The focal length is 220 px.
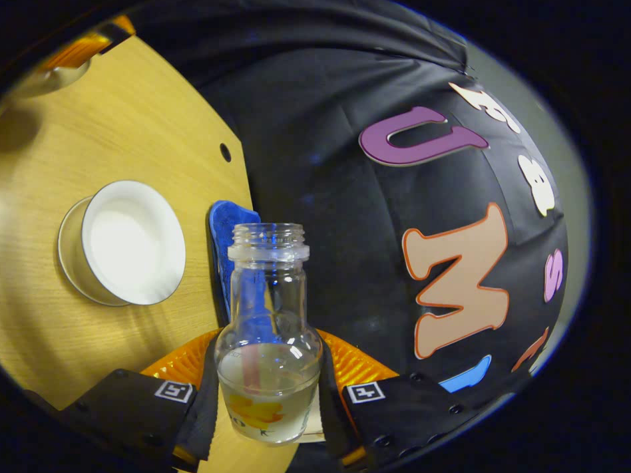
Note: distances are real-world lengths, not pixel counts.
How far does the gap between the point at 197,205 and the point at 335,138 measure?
17.72 inches

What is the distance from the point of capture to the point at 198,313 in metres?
0.24

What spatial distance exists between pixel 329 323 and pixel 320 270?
0.517 ft

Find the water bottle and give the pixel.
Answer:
(267, 342)

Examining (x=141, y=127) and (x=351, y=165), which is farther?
(x=351, y=165)

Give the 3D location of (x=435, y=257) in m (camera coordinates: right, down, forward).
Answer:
(0.302, 0.056, 0.471)

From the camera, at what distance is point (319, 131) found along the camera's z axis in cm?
57.7

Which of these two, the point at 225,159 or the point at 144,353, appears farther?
the point at 225,159

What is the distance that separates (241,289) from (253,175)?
0.56m

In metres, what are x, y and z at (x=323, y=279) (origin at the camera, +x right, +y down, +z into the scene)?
(0.023, 0.120, 0.522)

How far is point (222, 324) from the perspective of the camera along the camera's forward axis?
0.28 metres

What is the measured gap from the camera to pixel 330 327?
19.56 inches

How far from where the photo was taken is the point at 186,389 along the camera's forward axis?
5.4 cm

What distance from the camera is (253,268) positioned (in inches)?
3.85

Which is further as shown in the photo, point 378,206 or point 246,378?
point 378,206

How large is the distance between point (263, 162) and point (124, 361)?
627mm

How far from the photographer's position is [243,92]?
57.1cm

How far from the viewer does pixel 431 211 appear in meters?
0.50

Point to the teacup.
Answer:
(134, 242)
